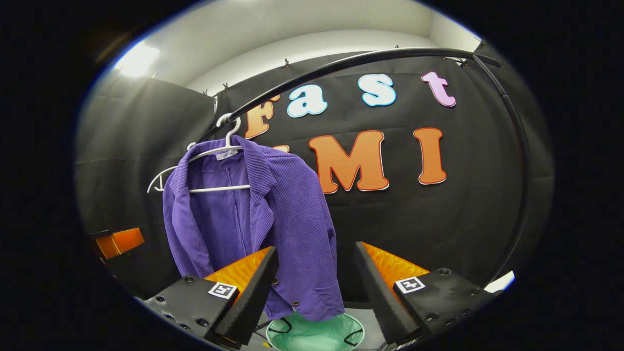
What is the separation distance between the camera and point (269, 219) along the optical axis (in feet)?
1.025

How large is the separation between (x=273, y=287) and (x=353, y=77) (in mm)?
1138

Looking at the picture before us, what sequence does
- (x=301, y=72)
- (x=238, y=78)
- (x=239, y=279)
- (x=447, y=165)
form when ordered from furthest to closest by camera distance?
(x=238, y=78), (x=301, y=72), (x=447, y=165), (x=239, y=279)

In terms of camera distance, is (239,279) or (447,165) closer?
(239,279)

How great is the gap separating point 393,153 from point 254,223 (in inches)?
26.20

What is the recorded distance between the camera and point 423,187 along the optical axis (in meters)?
0.635

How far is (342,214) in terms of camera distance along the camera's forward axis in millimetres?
755

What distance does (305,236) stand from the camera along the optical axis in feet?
1.139

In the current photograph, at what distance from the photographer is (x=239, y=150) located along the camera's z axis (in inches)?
13.75

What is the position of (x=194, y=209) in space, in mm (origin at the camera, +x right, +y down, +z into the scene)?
(-289, 93, 315)

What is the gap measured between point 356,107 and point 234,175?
696 mm

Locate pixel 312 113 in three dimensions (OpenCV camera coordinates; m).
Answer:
(0.000, -0.380, 0.814)

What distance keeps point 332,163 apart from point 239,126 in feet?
1.622

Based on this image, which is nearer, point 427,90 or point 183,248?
point 183,248

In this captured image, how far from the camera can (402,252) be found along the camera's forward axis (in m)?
0.653

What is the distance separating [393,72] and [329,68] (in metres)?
0.851

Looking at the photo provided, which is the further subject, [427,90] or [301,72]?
[301,72]

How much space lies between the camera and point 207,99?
996 mm

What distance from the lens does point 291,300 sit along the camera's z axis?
32.4cm

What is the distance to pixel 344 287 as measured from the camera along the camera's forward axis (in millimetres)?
769

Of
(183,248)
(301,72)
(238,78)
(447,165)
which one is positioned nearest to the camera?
(183,248)

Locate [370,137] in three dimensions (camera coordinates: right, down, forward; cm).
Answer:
(27.8, -20.6, 71.1)

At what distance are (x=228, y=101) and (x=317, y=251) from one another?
128.4 cm
